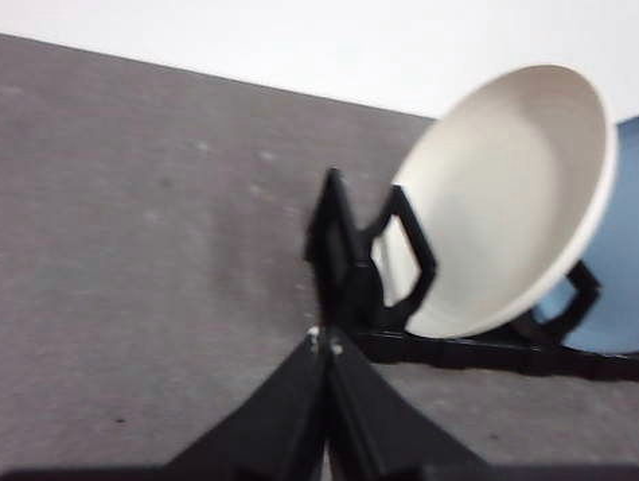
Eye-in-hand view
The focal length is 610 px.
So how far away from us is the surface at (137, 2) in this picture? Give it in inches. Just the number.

27.7

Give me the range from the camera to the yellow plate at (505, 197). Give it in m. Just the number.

0.427

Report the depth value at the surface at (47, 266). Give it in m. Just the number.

0.400

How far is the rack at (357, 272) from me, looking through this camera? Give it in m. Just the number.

0.359

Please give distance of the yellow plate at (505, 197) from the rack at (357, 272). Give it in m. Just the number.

0.136

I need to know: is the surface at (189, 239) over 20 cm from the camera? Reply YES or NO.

YES.

